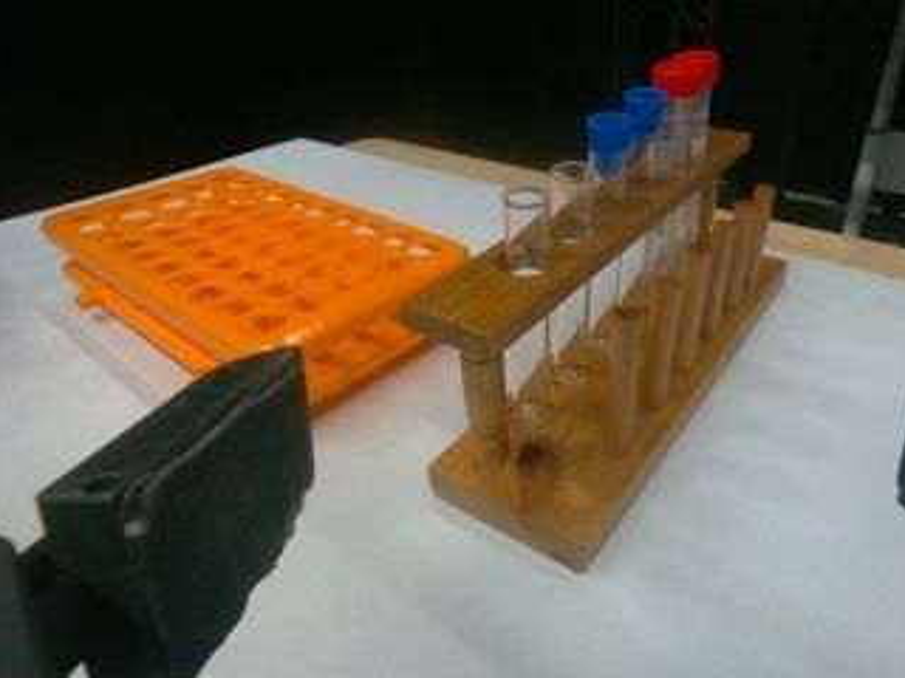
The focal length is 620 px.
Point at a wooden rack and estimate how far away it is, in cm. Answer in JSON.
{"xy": [550, 490], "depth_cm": 21.5}
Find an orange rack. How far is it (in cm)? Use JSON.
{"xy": [233, 261], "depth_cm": 30.7}
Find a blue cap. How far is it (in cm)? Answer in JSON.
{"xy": [646, 97], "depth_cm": 24.8}
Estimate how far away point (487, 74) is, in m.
1.653
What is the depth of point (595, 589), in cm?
19.8
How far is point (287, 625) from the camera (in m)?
0.190
